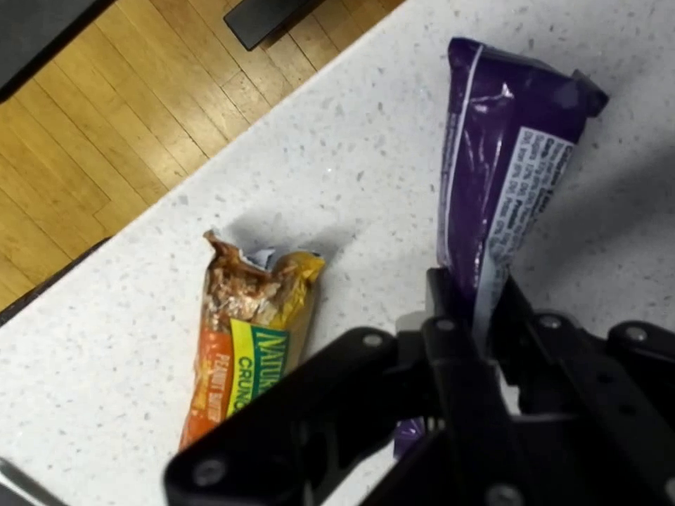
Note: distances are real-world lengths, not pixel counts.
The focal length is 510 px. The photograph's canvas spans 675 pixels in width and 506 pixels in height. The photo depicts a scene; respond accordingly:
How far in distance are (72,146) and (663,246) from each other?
1.152 meters

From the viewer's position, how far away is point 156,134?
1079 mm

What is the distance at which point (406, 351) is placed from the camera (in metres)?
0.125

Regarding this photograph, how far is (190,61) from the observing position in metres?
1.020

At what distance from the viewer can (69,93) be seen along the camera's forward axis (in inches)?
42.01

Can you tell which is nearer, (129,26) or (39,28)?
(39,28)

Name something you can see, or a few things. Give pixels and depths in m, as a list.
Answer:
- purple bar [501, 133]: 0.123 m

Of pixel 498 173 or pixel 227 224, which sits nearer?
pixel 498 173

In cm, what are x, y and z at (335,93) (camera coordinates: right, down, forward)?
(0.0, -5.9, 19.1)

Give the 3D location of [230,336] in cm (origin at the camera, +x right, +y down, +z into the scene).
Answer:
(-4.1, 3.2, 20.1)

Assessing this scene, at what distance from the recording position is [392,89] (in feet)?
0.618

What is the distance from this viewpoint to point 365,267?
0.705ft

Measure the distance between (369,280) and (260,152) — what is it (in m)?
0.068

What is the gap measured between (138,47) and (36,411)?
92.9cm

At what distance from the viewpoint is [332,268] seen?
0.709 ft

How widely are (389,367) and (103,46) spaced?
3.619 feet

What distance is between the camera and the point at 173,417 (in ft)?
0.828

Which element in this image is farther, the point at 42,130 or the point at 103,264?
the point at 42,130
